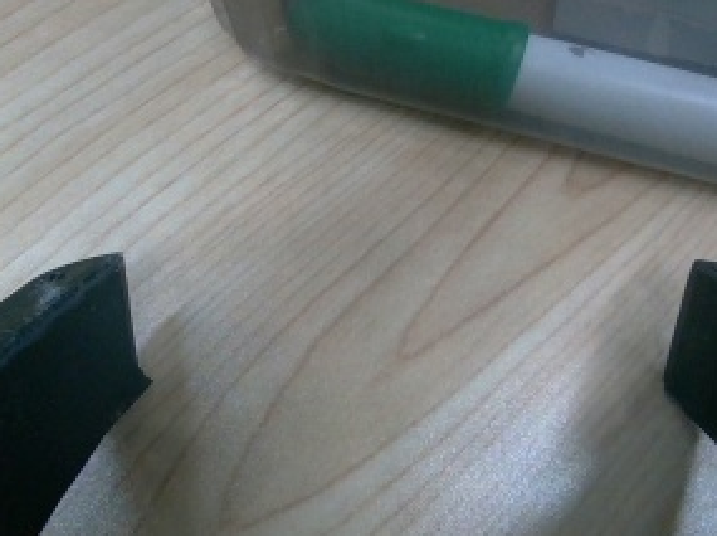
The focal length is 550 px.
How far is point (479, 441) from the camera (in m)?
0.095
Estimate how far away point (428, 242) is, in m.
0.110
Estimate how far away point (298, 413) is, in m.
0.096
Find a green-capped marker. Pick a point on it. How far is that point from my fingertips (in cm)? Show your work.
Where the fingertips would meet: at (396, 295), depth ≈ 11.4 cm
Green-capped marker: at (418, 51), depth ≈ 10.5 cm
Forward = object depth − fingertip depth = 10.5 − 11.4 = -0.9 cm
Right of the fingertips ≈ 0.4 cm
Down from the fingertips ≈ -4.8 cm
Total distance = √(forward² + right² + down²) = √((-0.9)² + 0.4² + (-4.8)²) = 4.9 cm
